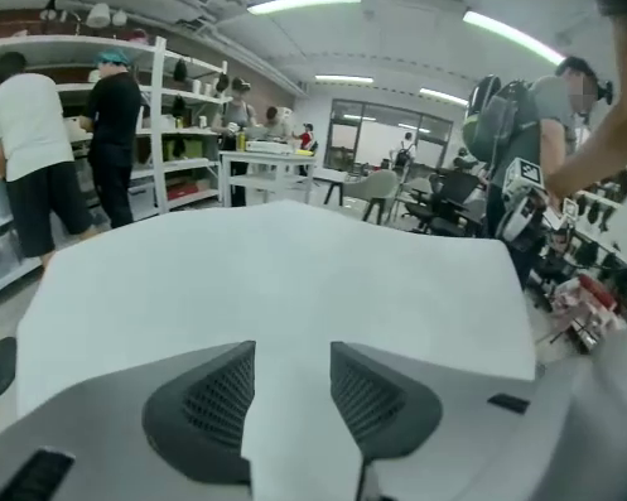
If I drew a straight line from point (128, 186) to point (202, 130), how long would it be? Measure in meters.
About 1.32 m apart.
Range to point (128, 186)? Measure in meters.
The camera is 1.02 m from point (128, 186).
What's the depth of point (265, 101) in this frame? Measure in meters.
Close to 3.74 m.
